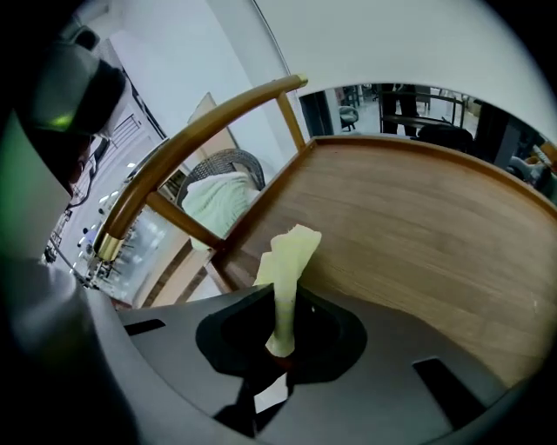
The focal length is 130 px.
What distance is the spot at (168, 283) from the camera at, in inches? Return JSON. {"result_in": 41.5}
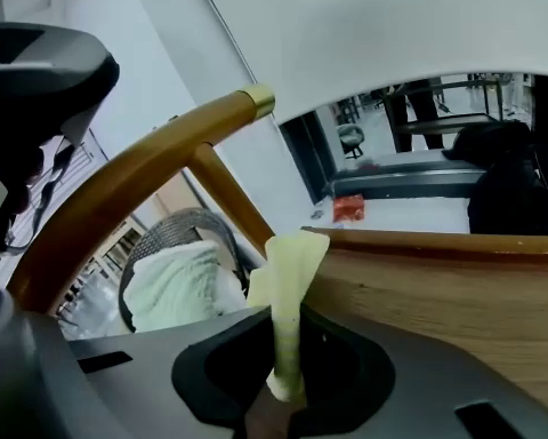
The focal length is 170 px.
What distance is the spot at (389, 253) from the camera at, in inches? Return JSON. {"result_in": 4.0}
